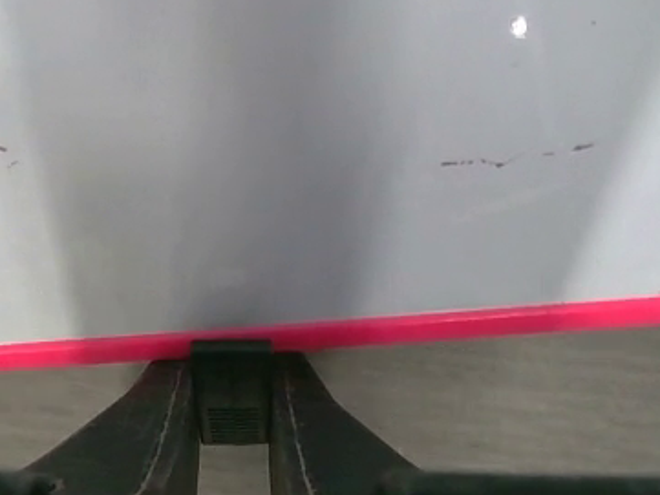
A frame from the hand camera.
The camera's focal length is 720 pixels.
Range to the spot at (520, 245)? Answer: around 11.1 centimetres
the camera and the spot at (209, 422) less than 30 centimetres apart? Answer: yes
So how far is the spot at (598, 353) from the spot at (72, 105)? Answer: around 11.3 centimetres
